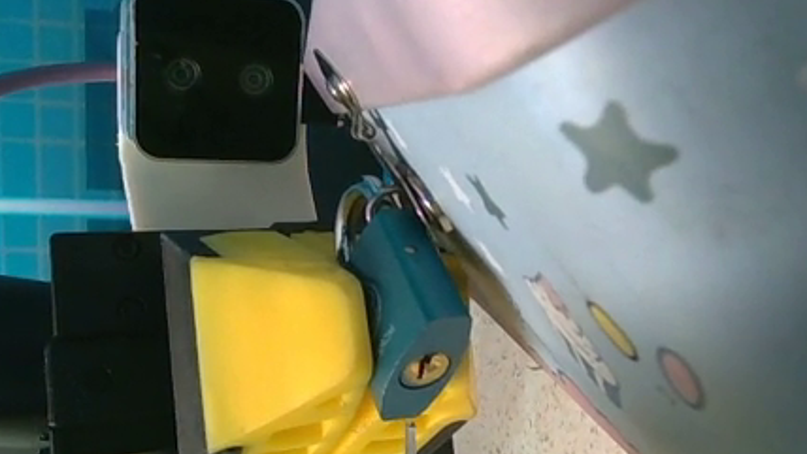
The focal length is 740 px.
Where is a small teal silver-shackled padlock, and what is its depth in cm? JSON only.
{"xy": [421, 323], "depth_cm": 10.7}
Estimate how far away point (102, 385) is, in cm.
17.0
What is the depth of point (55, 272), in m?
0.167
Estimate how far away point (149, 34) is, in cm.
17.2
